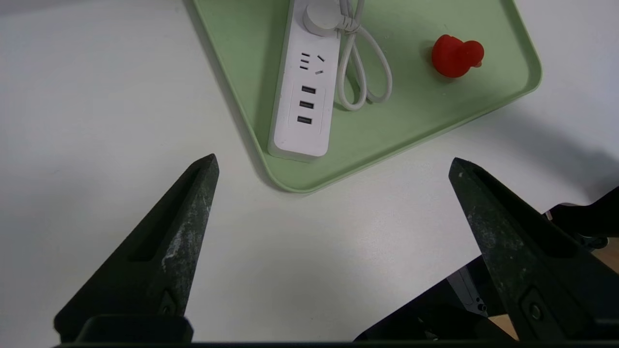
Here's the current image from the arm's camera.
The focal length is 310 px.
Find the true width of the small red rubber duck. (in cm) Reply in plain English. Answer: I'd put it at 5.1 centimetres.
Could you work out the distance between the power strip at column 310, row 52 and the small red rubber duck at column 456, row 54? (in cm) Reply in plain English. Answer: roughly 16.9 centimetres
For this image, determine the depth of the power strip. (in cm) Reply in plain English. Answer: The power strip sits about 27.6 centimetres away.
